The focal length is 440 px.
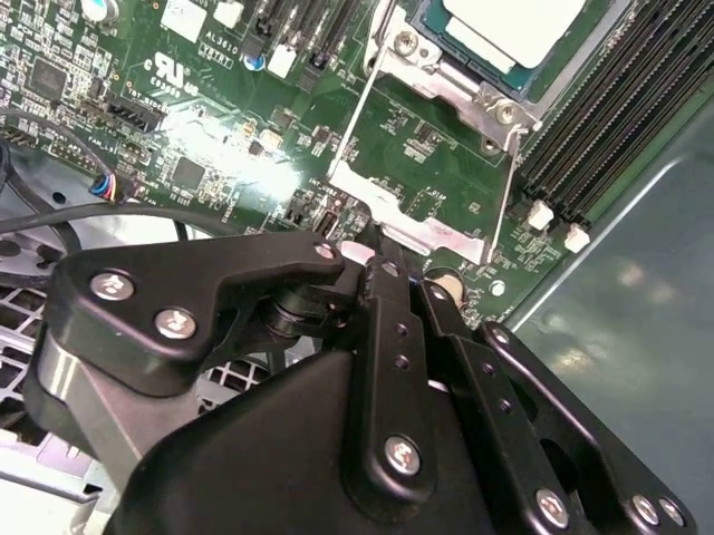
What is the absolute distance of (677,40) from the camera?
162 millimetres

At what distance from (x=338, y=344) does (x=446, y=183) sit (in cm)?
10.7

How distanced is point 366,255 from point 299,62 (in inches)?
2.78

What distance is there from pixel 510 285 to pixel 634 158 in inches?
2.95

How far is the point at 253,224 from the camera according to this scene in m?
0.195

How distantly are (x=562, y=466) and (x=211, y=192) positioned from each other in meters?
0.160

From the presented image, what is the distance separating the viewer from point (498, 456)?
72 mm

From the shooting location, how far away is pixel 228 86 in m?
0.167

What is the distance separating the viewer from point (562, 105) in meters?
0.172

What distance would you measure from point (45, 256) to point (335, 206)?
0.491 ft

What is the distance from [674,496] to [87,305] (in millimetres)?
113

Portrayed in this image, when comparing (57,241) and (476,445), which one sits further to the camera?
(57,241)

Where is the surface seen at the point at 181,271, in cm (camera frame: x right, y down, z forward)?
(-3.2, 0.1, 8.1)

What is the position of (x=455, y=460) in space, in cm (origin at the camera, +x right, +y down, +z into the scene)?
(1.7, 3.4, 7.6)

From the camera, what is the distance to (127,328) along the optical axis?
6.4 centimetres

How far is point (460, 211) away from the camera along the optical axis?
7.65 inches

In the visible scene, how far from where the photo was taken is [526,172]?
0.598 ft

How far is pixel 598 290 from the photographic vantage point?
198 millimetres

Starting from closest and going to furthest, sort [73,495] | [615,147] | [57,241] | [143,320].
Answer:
[143,320] → [73,495] → [615,147] → [57,241]

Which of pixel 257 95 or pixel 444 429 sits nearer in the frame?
pixel 444 429

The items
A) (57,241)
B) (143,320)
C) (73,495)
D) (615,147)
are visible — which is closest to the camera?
(143,320)

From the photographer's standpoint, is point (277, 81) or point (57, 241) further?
point (57, 241)

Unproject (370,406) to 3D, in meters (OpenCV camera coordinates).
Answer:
(0.002, 0.022, 0.069)
